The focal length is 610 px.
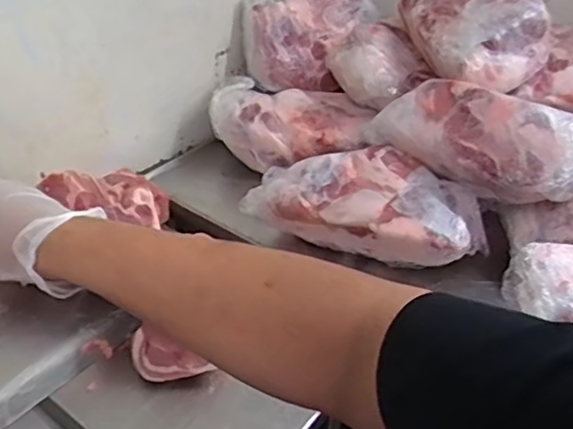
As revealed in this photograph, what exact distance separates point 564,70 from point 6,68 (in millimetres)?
989

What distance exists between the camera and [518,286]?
846 millimetres

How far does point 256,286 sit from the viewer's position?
0.411m

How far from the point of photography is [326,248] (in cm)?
110.6

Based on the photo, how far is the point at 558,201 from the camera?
3.232ft

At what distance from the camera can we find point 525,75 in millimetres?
1131

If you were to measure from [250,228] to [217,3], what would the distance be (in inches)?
19.11

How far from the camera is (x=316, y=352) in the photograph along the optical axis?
0.395 metres

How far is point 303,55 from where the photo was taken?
131.7cm

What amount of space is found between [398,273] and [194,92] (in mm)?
576

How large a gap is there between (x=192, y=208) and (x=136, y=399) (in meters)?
0.424

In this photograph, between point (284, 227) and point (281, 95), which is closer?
point (284, 227)

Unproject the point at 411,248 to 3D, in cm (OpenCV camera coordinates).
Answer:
(20.6, 5.7, 100.5)

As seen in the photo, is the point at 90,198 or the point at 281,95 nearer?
the point at 90,198

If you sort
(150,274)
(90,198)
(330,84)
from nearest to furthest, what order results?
(150,274) < (90,198) < (330,84)

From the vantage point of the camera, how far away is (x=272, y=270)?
0.422 meters

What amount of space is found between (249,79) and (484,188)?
55.0 centimetres

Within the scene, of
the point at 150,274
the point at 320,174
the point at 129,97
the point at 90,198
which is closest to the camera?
the point at 150,274

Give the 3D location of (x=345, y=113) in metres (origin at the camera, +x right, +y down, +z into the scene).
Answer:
(0.122, -0.208, 1.256)

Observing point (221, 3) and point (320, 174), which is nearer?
point (320, 174)

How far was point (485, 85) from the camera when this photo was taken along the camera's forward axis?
3.546ft

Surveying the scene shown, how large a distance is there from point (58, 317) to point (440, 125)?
0.728 metres

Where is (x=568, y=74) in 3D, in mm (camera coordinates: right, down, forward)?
(539, -269, 1154)
